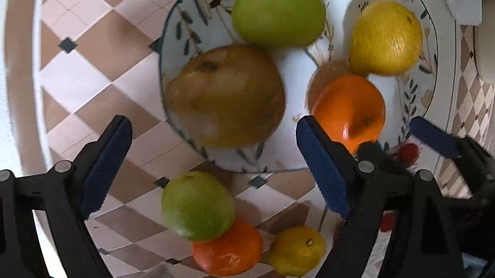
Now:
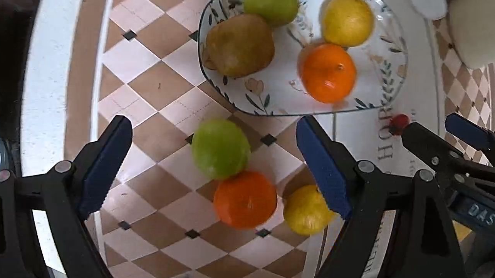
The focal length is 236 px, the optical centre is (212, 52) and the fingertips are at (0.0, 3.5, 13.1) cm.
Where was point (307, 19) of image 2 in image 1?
[327, 22]
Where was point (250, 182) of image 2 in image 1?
[232, 239]
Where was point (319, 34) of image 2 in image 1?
[342, 49]
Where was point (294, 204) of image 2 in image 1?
[280, 249]
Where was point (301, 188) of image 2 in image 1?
[290, 229]
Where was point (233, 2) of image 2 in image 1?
out of view
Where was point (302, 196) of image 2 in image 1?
[290, 246]
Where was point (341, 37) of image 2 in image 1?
[376, 67]
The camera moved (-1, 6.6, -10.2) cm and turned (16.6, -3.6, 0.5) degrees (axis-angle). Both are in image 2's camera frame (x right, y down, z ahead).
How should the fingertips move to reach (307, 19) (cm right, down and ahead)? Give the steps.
Match in image 1: (327, 22)
Lens distortion: noticeable, but triangulation still works here
Corrected for the turn = (327, 22) rotated by (-16.6, 3.6, -0.5) degrees = (347, 90)
Parallax in y = 90 - 19 = 71 px
Pixels from centre = 90 - 52 = 38 px
Depth = (focal length · move down - pixels from centre · move ahead) / parallax = (236 · 6.6 - 38 · (-10.2)) / 71 = (1557.6 - (-387.6)) / 71 = 1945.2 / 71 = 27.4 cm
Right of the camera ≈ 11.7 cm
Down from the camera ≈ -4.1 cm
Offset = (right, down, depth) - fingertips = (11.7, -4.1, 27.4) - (0.0, 3.5, 13.1) = (11.7, -7.6, 14.3) cm
Is that point where the fingertips would close? no
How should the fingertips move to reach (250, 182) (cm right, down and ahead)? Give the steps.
Match in image 1: (232, 239)
Lens distortion: too large to triangulate
Estimated depth ≈ 19.5 cm
Right of the camera ≈ 3.5 cm
Down from the camera ≈ 12.1 cm
Offset = (right, down, depth) - fingertips = (3.5, 12.1, 19.5) - (0.0, 3.5, 13.1) = (3.5, 8.6, 6.4) cm
Is that point where the fingertips would close? no
